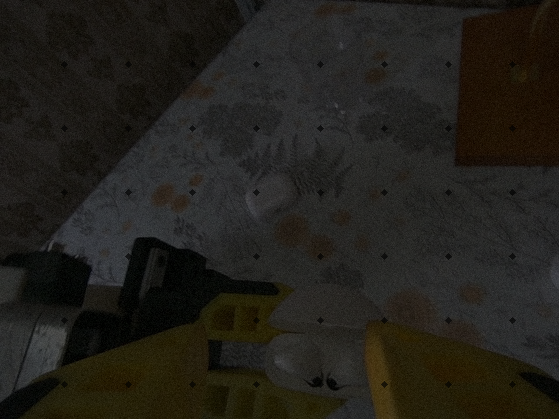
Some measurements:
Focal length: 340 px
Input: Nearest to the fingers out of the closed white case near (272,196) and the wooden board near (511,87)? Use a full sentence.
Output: If you compare the closed white case near (272,196) and the wooden board near (511,87), the one nearest the gripper jaws is the closed white case.
